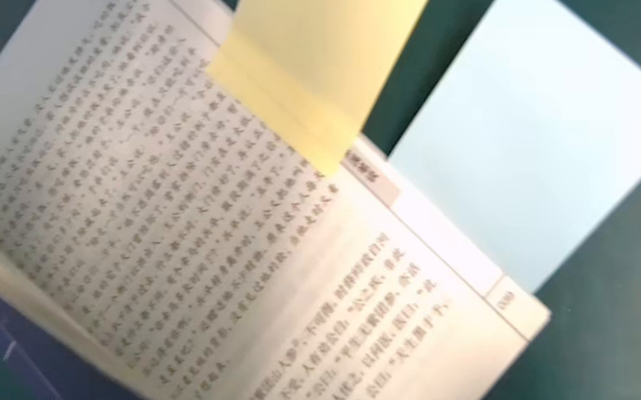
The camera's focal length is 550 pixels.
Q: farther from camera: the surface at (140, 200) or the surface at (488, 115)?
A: The surface at (140, 200).
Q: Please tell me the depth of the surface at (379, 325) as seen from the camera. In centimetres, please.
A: Around 15.8 cm.
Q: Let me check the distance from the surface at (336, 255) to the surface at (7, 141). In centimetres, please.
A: Around 12.0 cm.
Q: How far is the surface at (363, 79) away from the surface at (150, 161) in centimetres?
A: Around 7.1 cm.
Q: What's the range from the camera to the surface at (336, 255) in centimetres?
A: Around 16.1 cm.
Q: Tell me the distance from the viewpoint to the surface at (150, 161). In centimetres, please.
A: Around 18.0 cm.
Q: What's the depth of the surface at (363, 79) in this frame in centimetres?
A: Around 15.7 cm.
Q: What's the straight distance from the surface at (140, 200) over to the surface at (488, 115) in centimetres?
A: Around 10.9 cm.
